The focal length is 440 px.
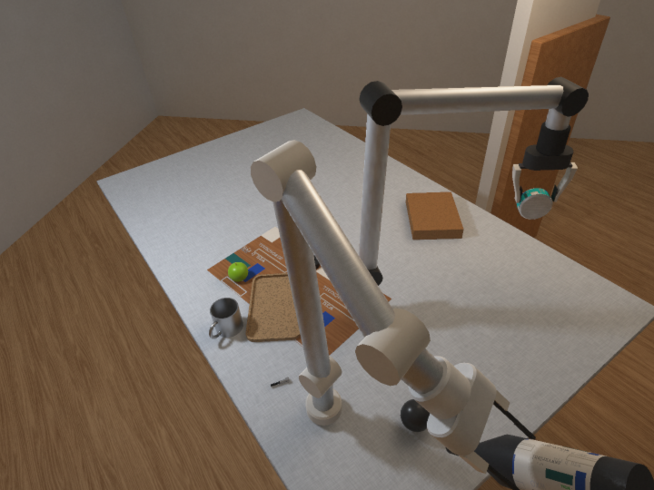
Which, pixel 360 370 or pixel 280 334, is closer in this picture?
pixel 360 370

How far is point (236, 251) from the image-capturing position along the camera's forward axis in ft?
5.00

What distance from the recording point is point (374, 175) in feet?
3.17

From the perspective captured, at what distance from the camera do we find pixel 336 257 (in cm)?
57.7

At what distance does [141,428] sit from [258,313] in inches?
42.12

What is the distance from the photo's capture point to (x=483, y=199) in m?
2.25

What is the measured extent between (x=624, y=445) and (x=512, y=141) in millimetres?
1350

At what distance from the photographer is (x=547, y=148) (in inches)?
41.84

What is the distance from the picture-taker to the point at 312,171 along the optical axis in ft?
2.13

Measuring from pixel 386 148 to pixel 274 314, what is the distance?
2.019 ft

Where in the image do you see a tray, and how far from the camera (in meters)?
(272,309), 1.313 meters

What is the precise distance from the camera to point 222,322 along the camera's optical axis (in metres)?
1.21

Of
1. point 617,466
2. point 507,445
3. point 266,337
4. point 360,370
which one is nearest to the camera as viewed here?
point 617,466

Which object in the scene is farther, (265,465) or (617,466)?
(265,465)

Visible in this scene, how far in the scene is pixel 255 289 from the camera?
1379 mm

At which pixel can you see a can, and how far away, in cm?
(535, 203), 118.2 cm

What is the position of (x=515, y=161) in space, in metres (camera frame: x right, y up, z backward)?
(0.890, 0.392, -2.100)

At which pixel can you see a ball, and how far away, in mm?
[414,416], 976 mm

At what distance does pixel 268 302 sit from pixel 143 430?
107.4cm

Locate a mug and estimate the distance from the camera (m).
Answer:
[227, 324], 1.213 m

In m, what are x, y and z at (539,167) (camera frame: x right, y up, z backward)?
(0.523, 0.191, -1.097)
